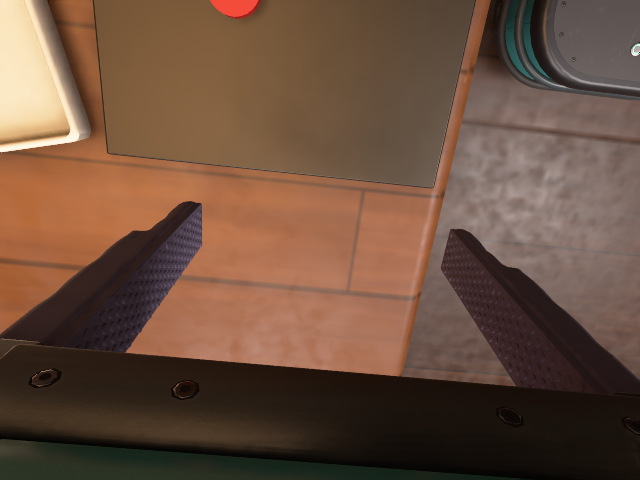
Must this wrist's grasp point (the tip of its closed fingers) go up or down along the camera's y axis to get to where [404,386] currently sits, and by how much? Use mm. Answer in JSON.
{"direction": "down", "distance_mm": 30}

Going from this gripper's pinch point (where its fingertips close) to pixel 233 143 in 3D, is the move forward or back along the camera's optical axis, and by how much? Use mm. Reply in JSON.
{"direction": "forward", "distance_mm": 94}

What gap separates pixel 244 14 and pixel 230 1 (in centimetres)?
1.1

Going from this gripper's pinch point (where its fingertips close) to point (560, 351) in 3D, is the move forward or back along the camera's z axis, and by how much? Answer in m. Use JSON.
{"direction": "back", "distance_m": 0.096}

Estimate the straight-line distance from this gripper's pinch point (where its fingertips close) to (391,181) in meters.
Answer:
0.128

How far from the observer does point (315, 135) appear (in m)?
0.301

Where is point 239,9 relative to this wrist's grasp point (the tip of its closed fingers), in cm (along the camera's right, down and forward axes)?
(-5.6, -15.1, 5.2)

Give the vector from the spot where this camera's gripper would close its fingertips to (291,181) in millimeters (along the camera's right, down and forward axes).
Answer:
(-27, -47, 120)

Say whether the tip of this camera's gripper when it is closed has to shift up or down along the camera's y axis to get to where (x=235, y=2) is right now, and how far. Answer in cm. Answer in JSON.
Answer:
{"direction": "up", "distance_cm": 15.4}

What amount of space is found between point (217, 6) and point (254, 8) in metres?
0.024

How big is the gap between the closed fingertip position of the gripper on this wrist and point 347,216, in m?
0.135

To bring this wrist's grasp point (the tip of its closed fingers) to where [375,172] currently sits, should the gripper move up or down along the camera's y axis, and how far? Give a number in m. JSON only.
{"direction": "up", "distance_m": 0.052}

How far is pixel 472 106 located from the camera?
101.0 cm

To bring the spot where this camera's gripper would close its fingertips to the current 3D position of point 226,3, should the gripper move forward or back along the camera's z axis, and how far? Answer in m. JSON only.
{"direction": "forward", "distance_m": 0.050}

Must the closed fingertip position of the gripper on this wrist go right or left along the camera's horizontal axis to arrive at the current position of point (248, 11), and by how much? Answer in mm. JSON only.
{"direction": "left", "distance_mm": 50}

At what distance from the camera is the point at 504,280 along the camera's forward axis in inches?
6.02

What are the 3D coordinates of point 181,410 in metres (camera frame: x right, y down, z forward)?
(-0.023, 0.028, 0.065)

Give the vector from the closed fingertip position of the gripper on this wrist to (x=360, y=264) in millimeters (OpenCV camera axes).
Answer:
(34, 24, 150)

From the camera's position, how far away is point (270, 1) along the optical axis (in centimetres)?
26.7
